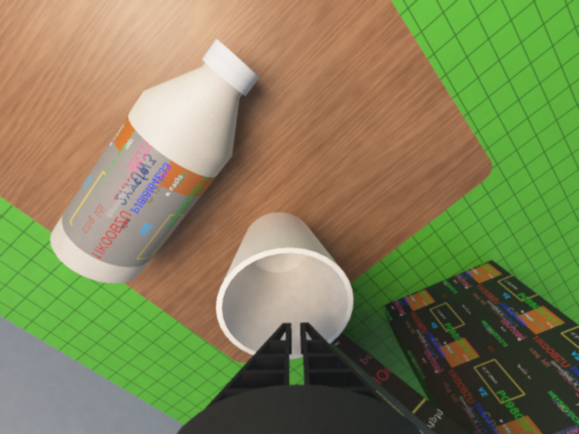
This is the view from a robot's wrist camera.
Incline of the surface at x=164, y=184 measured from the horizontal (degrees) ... 18°
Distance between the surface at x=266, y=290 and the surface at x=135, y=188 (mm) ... 122 millimetres
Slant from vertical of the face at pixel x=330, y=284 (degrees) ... 9°
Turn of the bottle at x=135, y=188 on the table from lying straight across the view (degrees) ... 50°
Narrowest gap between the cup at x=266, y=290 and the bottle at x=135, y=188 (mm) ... 41 millimetres
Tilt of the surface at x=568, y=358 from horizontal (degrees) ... 90°
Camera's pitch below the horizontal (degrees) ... 67°
